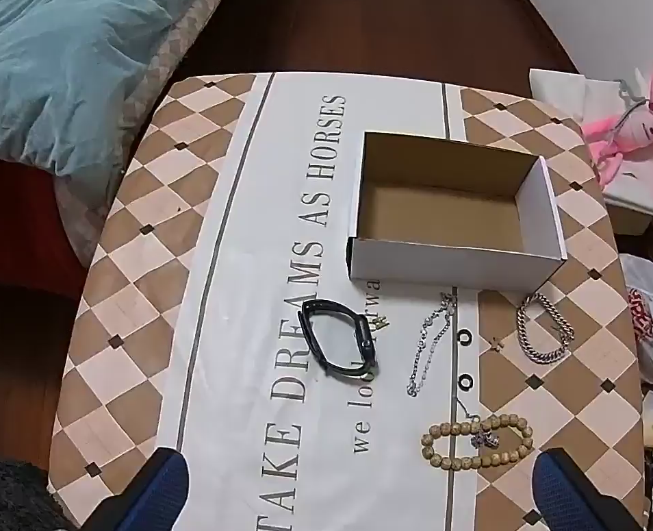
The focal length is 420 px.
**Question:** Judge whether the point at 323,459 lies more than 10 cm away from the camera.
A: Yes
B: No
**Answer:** A

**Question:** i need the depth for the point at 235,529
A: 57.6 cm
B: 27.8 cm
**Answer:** B

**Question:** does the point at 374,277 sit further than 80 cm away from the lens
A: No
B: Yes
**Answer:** A

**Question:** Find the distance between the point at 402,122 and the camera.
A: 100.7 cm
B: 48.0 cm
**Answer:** B

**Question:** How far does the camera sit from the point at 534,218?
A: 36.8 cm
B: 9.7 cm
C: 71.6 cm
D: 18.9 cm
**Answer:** A

